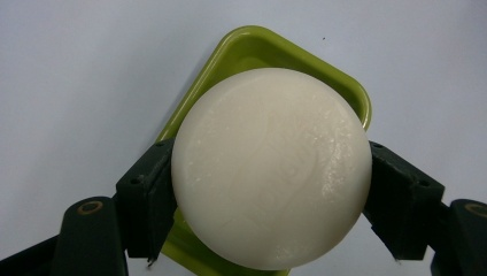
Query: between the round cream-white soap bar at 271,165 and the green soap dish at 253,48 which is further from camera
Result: The green soap dish.
